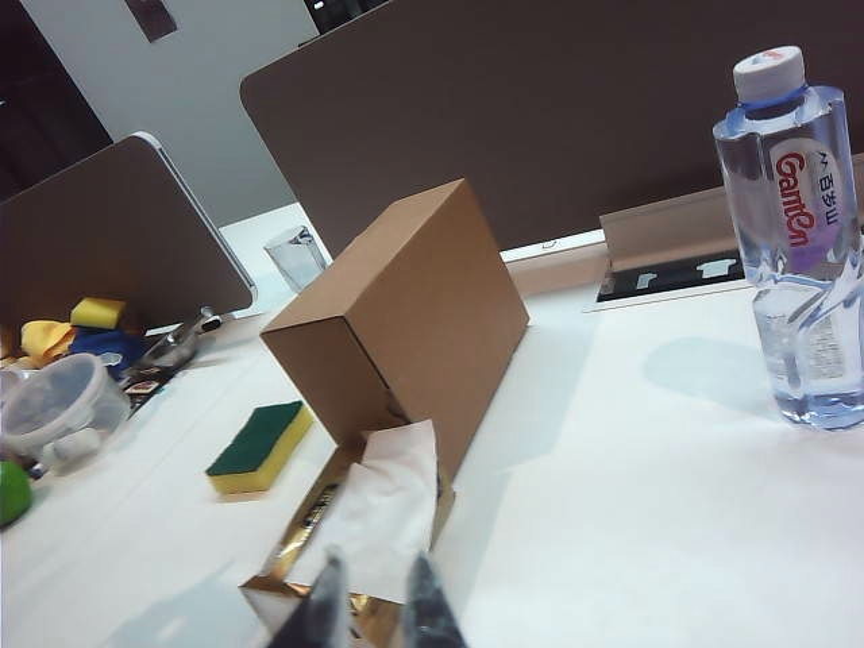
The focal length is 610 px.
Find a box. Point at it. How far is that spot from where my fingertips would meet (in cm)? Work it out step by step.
Where the fingertips would meet: pixel (382, 561), depth ≈ 9.6 cm
Box: pixel (400, 316), depth ≈ 47.2 cm
Forward = object depth - fingertip depth = 47.2 - 9.6 = 37.6 cm
Right of the fingertips ≈ -2.2 cm
Down from the fingertips ≈ -4.1 cm
Straight-line distance = √(forward² + right² + down²) = √(37.6² + (-2.2)² + (-4.1)²) = 37.9 cm
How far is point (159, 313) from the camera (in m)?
1.173
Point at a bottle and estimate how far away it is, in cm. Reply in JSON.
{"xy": [798, 230], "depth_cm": 32.8}
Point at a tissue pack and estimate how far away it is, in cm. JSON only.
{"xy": [359, 533], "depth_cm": 40.9}
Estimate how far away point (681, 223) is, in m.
0.650
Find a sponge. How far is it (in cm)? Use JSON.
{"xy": [261, 447], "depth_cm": 62.6}
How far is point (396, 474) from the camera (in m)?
0.440
